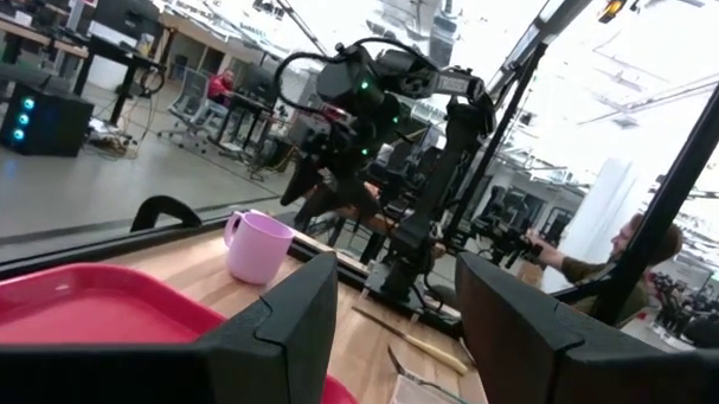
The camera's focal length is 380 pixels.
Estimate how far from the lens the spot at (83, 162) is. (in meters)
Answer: 3.328 meters.
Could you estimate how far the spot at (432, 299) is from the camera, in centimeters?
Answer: 82.3 centimeters.
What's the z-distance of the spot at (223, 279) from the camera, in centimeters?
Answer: 57.4 centimeters.
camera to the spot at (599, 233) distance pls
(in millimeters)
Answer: 4075 millimeters.
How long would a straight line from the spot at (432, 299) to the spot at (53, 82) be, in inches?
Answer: 139.7 inches.
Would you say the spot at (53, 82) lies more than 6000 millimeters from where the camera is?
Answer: No.
